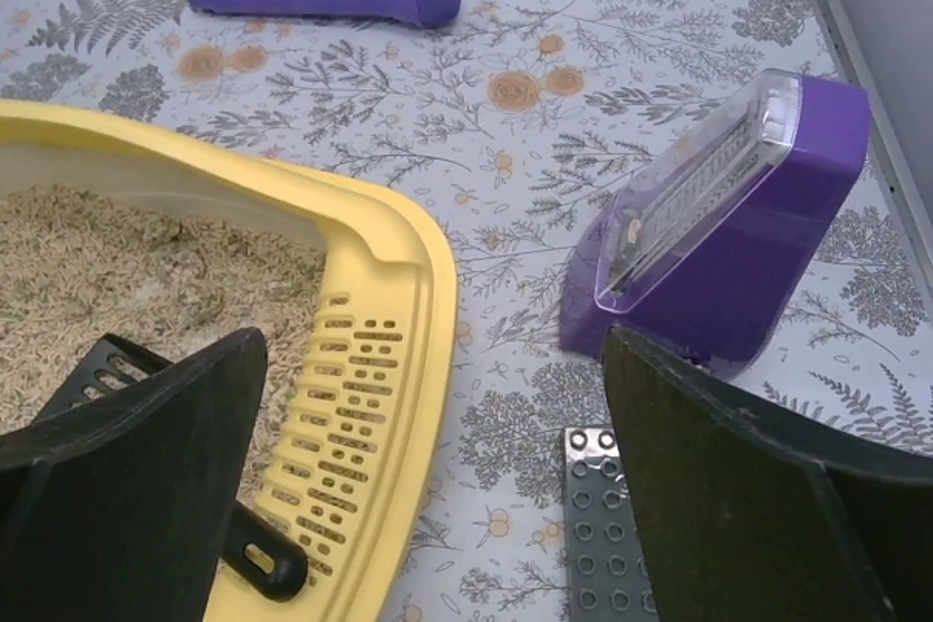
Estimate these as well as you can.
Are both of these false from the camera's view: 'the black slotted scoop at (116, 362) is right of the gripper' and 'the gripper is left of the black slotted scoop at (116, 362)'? yes
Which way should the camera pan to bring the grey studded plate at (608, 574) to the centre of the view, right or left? right
